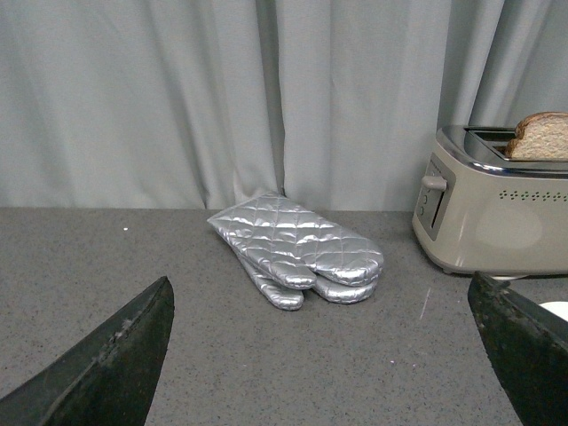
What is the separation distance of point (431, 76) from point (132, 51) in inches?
18.06

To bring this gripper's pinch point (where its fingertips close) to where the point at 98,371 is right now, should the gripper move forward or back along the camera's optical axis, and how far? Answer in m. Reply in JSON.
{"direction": "back", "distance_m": 0.037}

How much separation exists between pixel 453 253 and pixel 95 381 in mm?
525

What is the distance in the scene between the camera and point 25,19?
50.4cm

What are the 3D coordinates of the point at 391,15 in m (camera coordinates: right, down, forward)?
(0.157, -0.294, 0.510)

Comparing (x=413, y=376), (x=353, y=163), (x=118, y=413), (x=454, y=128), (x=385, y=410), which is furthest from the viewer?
(x=353, y=163)

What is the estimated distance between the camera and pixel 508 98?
1.927ft

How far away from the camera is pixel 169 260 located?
551 mm

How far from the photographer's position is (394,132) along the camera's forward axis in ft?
1.981

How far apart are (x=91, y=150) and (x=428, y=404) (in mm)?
630

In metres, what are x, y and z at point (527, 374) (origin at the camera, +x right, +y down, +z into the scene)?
(0.054, 0.035, 0.078)

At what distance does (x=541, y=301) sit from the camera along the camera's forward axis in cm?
49.6

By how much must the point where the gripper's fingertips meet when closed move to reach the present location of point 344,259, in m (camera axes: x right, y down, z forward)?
(0.074, 0.039, 0.390)

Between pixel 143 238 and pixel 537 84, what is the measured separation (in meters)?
0.706

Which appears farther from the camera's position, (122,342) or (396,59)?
(396,59)

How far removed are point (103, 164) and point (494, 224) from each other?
635mm

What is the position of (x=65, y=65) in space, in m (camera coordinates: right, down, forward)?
(-0.335, -0.234, 0.538)

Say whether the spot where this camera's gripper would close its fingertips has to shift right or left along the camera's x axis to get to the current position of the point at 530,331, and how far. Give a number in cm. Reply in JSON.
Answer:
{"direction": "right", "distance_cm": 4.3}

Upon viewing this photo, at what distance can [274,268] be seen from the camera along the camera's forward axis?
475 mm

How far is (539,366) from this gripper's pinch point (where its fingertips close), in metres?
0.053

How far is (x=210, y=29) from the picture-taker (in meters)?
0.514

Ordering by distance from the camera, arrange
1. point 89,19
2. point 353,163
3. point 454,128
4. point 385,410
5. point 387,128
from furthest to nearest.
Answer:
1. point 353,163
2. point 387,128
3. point 454,128
4. point 89,19
5. point 385,410

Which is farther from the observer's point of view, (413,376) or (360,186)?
(360,186)

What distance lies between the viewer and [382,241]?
606 millimetres

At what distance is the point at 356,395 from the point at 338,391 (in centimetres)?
1.9

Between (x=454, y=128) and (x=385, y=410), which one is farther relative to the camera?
(x=454, y=128)

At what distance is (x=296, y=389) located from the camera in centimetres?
37.5
